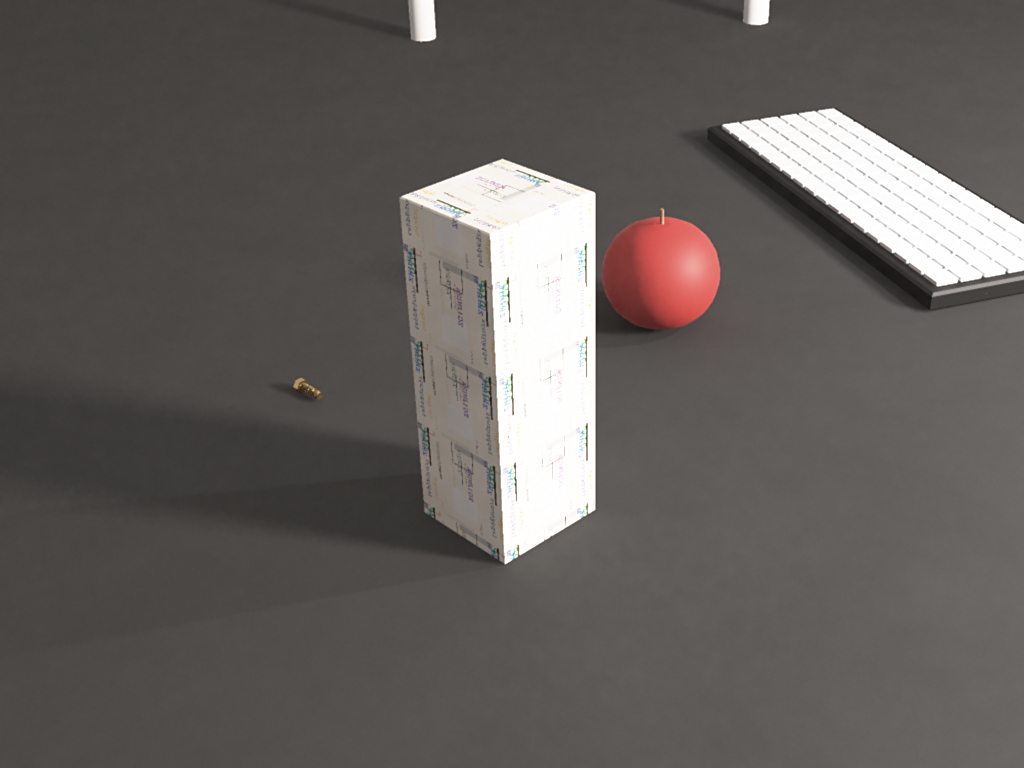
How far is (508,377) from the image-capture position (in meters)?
0.64

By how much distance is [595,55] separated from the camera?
56.77 inches

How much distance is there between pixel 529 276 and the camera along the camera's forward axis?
2.053 ft

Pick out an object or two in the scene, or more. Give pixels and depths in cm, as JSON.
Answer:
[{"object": "box", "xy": [503, 352], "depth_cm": 63.2}, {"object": "keyboard", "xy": [884, 205], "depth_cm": 103.7}]

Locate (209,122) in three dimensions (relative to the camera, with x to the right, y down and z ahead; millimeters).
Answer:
(-292, -253, 1297)

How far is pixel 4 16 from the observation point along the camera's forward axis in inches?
65.34

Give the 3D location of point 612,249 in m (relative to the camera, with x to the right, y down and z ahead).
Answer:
(0.066, -0.089, 0.885)

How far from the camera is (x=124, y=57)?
1492 mm

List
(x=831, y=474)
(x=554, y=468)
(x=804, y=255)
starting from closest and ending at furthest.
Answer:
(x=554, y=468), (x=831, y=474), (x=804, y=255)

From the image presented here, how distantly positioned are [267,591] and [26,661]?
0.388ft

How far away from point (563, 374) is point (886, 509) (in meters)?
0.20

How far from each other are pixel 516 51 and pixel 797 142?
0.42 meters

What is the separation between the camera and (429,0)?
1490mm

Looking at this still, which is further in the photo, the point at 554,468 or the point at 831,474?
the point at 831,474

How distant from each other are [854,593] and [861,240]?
0.39 metres

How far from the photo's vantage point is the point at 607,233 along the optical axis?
3.424ft

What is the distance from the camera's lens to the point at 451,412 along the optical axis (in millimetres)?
676

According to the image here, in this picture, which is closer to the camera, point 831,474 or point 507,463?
point 507,463
